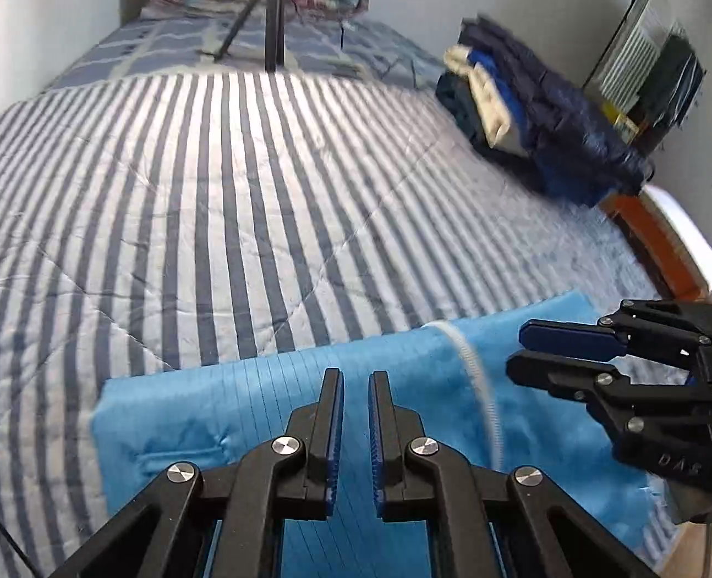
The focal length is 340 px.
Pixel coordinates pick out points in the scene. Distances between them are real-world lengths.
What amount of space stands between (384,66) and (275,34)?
0.301m

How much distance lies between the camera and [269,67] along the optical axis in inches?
16.79

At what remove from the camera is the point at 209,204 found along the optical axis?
23.0 centimetres

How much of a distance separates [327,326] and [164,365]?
9.7cm

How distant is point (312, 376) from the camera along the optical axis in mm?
145

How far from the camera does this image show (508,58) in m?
0.364

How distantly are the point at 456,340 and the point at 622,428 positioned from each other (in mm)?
99

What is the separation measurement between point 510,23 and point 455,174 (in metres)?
1.822

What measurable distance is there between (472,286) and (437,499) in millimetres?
220

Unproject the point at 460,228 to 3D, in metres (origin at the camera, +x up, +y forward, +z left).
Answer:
(0.057, 0.306, -0.099)

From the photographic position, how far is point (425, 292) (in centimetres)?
24.2

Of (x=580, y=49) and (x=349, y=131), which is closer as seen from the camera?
(x=349, y=131)

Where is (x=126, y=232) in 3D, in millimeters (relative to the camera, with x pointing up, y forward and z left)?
(40, 193, 158)

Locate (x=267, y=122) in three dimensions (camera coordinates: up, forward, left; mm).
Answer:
(177, 322, 94)

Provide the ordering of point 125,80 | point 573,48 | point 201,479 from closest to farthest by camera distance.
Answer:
point 201,479 < point 125,80 < point 573,48

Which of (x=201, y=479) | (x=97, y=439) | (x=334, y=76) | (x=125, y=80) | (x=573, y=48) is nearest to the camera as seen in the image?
(x=201, y=479)

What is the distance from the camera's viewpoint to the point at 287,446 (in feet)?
0.251

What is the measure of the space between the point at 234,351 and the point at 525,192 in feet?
1.370

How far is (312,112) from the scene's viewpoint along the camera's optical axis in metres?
0.364

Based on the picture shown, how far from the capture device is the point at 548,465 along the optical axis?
0.155 meters

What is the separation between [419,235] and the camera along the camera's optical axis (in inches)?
10.99

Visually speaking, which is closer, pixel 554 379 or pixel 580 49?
pixel 554 379

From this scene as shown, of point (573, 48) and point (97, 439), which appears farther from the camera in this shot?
point (573, 48)
